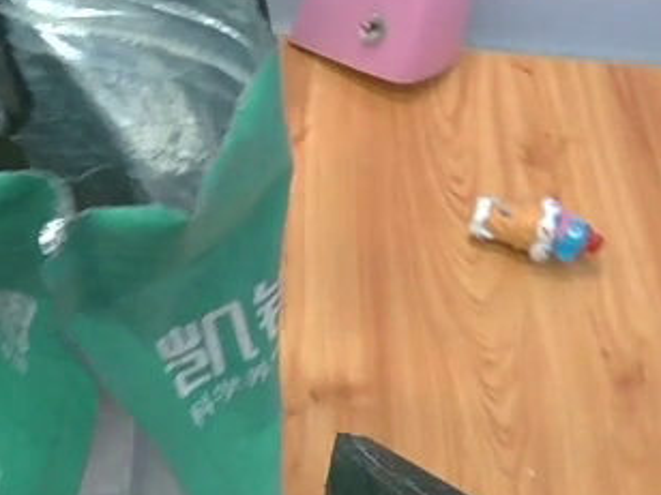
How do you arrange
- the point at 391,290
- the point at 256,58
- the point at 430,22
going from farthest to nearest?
the point at 430,22 > the point at 391,290 > the point at 256,58

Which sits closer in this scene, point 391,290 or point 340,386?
point 340,386

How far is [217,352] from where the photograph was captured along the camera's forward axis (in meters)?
0.177

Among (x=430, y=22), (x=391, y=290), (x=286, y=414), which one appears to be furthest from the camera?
(x=430, y=22)

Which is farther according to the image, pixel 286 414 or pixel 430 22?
pixel 430 22

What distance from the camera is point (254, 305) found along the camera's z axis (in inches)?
7.13

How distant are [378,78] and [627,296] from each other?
0.239m

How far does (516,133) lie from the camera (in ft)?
2.392

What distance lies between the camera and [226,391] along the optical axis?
0.185m

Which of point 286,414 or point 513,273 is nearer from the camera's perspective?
point 286,414

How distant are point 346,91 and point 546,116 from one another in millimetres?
146

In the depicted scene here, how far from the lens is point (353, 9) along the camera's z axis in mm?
710

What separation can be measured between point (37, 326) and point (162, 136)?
0.154 feet

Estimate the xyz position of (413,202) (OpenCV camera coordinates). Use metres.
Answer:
(0.052, -0.029, 0.669)

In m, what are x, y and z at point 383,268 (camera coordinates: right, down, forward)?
(0.031, 0.015, 0.628)

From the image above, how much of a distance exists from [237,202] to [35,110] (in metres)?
0.059

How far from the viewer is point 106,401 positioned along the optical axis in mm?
174

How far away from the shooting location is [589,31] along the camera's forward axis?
846mm

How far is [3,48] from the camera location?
0.581 ft

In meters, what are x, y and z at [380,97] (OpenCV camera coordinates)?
(0.033, -0.110, 0.730)

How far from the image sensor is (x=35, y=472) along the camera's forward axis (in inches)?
7.35

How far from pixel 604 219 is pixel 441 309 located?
14.7cm

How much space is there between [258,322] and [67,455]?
49 millimetres
